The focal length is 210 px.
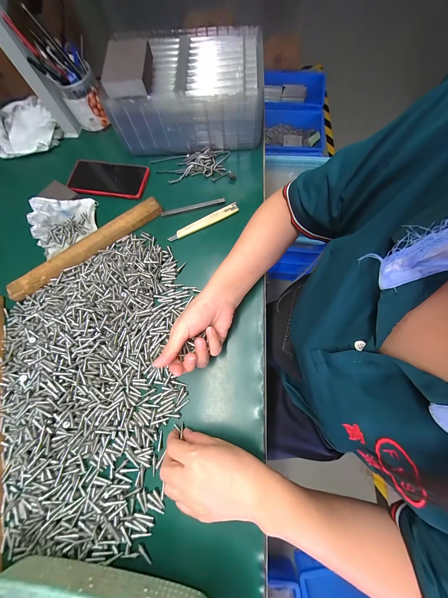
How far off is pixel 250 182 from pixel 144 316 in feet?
1.153

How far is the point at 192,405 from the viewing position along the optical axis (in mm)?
307

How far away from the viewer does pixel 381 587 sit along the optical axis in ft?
0.666

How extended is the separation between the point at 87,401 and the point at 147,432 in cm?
10.0

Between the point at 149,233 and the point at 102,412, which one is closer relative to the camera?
the point at 102,412

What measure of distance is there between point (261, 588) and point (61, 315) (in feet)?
1.401

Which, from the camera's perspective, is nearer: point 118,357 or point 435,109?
point 435,109

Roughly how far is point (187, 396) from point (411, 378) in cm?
26.0

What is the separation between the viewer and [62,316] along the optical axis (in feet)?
1.058

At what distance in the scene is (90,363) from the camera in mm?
322

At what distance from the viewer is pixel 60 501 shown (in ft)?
0.902

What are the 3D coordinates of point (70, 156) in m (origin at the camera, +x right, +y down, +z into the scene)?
(-0.344, -0.320, 0.476)

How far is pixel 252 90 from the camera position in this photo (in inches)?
13.83

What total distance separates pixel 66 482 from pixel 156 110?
57.6 centimetres

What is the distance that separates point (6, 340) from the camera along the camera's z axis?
0.348 metres

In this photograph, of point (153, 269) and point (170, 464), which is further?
point (153, 269)

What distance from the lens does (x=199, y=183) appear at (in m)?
0.437

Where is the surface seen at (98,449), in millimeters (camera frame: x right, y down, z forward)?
(-174, 210, 295)

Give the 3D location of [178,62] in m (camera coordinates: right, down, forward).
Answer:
(-0.077, -0.396, 0.355)

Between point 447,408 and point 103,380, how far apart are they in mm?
374

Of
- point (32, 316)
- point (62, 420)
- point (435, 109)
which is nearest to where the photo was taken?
point (435, 109)

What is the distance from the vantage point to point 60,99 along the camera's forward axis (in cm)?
41.1

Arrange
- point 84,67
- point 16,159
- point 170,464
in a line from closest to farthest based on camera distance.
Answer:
point 170,464 < point 84,67 < point 16,159
